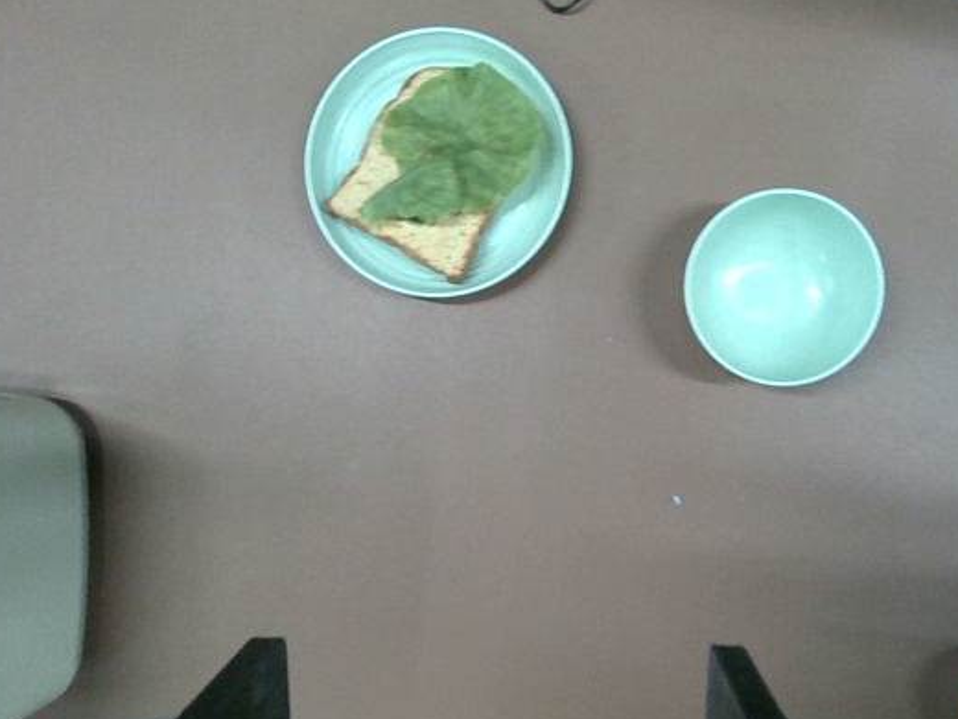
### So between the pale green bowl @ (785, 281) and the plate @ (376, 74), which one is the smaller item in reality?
the pale green bowl

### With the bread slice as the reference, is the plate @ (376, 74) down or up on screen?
up

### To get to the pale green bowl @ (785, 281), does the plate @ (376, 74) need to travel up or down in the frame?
down

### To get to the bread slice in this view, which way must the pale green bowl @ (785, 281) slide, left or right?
left

